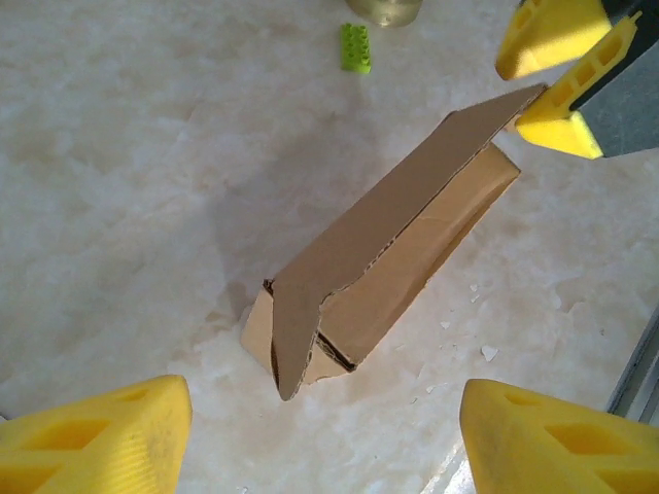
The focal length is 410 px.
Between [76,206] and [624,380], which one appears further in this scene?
[624,380]

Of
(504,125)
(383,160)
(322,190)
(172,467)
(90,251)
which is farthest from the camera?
(383,160)

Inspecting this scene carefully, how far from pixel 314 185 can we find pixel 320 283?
0.777 feet

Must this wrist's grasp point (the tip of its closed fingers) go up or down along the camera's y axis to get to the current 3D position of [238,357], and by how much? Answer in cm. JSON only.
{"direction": "down", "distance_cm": 4.5}

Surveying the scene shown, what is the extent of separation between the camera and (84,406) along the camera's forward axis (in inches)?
2.95

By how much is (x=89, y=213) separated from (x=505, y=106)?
0.31 meters

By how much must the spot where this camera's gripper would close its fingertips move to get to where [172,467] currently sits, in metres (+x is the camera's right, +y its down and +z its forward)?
(-0.033, 0.012, -0.008)

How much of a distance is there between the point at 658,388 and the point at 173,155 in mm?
472

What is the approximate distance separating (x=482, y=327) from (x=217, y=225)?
0.791ft

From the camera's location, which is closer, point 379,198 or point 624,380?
point 379,198

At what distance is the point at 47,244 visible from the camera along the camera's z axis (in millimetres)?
307

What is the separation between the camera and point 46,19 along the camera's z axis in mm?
395

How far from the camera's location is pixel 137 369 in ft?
0.93

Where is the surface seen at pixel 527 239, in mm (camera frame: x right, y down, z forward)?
(201, -11, 394)

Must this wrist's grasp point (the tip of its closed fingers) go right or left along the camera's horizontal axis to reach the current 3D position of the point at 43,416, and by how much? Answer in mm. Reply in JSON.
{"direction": "left", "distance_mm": 50}

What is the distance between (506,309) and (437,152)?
0.715ft

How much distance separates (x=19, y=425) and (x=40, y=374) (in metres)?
0.25

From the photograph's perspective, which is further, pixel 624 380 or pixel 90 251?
pixel 624 380

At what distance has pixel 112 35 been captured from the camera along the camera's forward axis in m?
0.40

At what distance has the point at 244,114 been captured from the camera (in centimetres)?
39.3

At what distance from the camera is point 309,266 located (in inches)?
6.51

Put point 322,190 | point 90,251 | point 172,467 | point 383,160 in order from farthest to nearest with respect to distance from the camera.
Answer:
point 383,160
point 322,190
point 90,251
point 172,467

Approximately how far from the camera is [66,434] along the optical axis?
7.1cm

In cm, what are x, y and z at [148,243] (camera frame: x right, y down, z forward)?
(-13.9, -0.6, 32.2)

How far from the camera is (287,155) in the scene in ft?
1.25

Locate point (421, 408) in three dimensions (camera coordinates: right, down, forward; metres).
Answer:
(0.076, 0.121, 0.309)

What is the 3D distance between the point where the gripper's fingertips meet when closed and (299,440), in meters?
0.21
